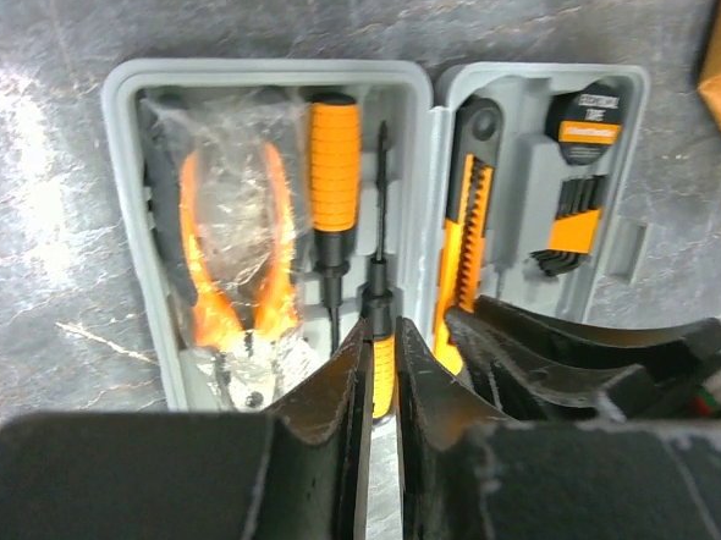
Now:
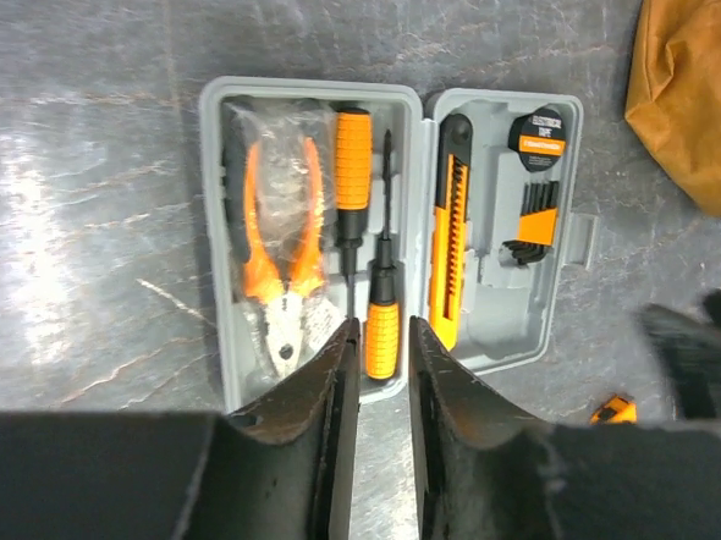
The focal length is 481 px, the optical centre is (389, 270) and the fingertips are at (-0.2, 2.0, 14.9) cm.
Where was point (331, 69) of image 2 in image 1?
[304, 34]
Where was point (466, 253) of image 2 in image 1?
[482, 270]
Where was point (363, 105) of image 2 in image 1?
[348, 90]
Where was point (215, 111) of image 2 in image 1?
[127, 112]
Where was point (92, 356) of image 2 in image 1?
[8, 413]
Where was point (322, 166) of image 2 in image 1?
[289, 181]
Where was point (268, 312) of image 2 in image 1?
[227, 360]
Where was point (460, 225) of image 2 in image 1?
[476, 240]
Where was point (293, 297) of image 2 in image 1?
[259, 341]
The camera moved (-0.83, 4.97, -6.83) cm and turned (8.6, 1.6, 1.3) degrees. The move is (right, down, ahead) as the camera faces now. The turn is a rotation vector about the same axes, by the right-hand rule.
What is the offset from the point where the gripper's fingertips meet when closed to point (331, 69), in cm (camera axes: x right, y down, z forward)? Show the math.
In image 1: (304, 34)
Lens distortion: small
With the camera's turn undone = (304, 34) rotated by (-8.6, -1.6, -1.3) degrees = (291, 119)
Parallax in y = 119 - 69 = 50 px
Pixels from centre = 119 - 270 = -151 px
Depth = (focal length × move down - pixels from centre × move ahead) / parallax = (481 × 4.97 - (-151) × (-6.83)) / 50 = (2390.57 - 1031.33) / 50 = 1359.24 / 50 = 27.2 cm
Right of the camera = (x - centre x) × depth / focal length = (331 - 389) × 27.2 / 481 = -3.3 cm
Down from the camera = (y - centre y) × depth / focal length = (69 - 270) × 27.2 / 481 = -11.4 cm
Offset = (right, down, depth) - fingertips = (-3.3, -11.4, 27.2) - (-0.2, 2.0, 14.9) = (-3.1, -13.4, 12.3) cm
Would the fingertips close on that exact spot? no
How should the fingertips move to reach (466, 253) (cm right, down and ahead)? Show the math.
In image 1: (482, 270)
Lens distortion: small
With the camera's turn undone = (482, 270) rotated by (-8.6, -1.6, -1.3) degrees = (470, 341)
Parallax in y = 341 - 253 = 88 px
Pixels from centre = 341 - 270 = 71 px
Depth = (focal length × move down - pixels from centre × move ahead) / parallax = (481 × 4.97 - 71 × (-6.83)) / 88 = (2390.57 - (-484.93)) / 88 = 2875.5 / 88 = 32.7 cm
Right of the camera = (x - centre x) × depth / focal length = (466 - 389) × 32.7 / 481 = 5.2 cm
Down from the camera = (y - centre y) × depth / focal length = (253 - 270) × 32.7 / 481 = -1.2 cm
Offset = (right, down, depth) - fingertips = (5.2, -1.2, 32.7) - (-0.2, 2.0, 14.9) = (5.4, -3.2, 17.8) cm
Would the fingertips close on that exact spot? no
